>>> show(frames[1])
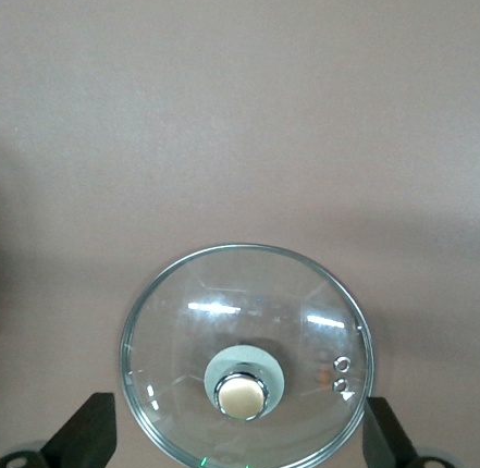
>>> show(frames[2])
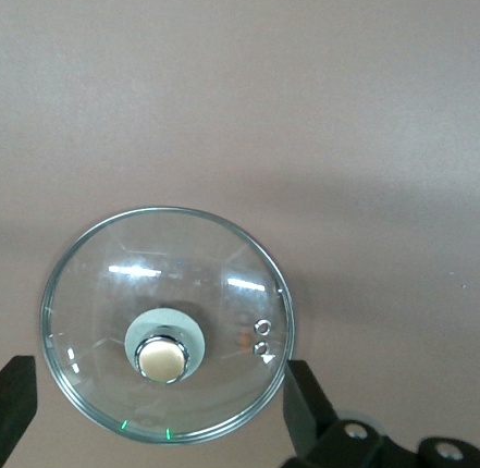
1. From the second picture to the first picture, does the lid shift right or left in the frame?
right
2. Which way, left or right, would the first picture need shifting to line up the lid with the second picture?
left
